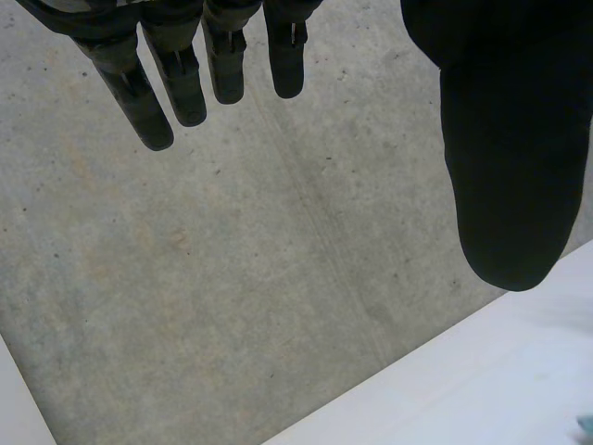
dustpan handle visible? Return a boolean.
false
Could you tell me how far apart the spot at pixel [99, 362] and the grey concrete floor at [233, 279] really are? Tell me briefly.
approx 10.5 in
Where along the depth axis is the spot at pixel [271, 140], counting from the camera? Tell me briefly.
Somewhere near 27.8 in.
